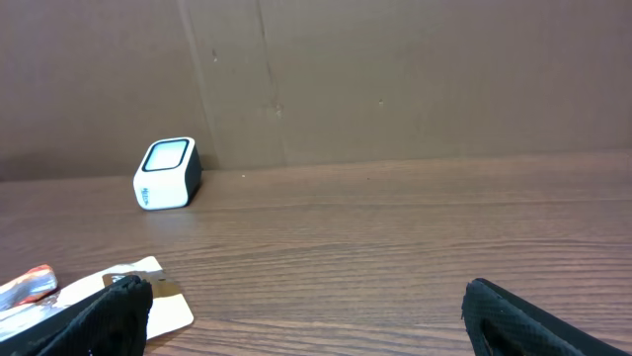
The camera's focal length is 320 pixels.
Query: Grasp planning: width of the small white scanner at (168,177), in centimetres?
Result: Around 11.8 cm across.
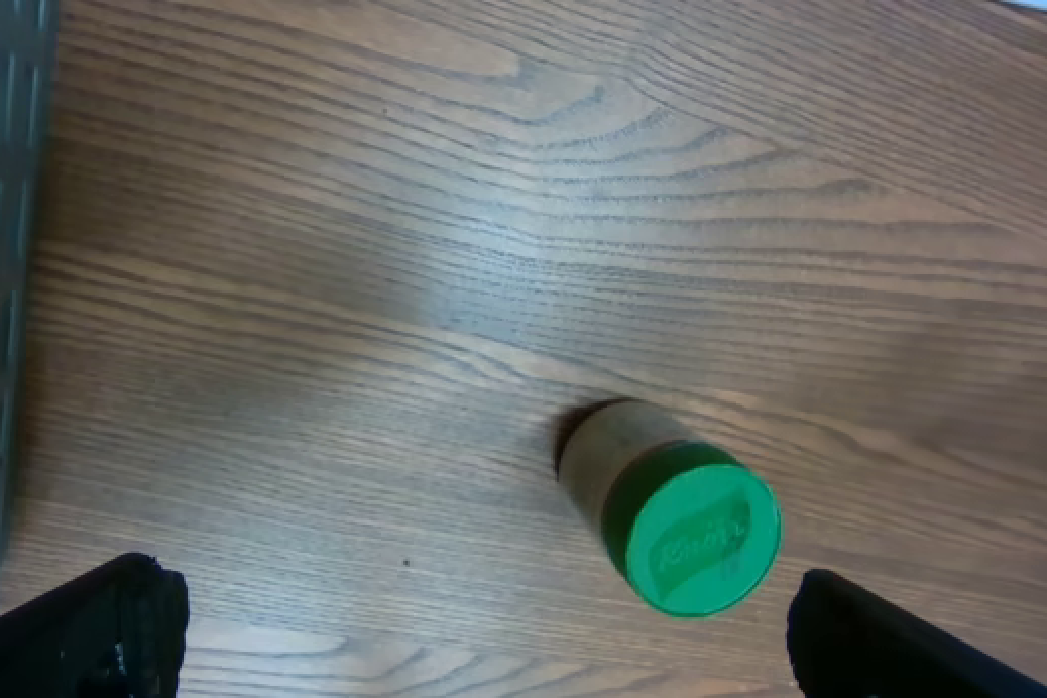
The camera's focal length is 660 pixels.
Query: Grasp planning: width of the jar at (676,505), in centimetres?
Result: Around 6.0 cm across.
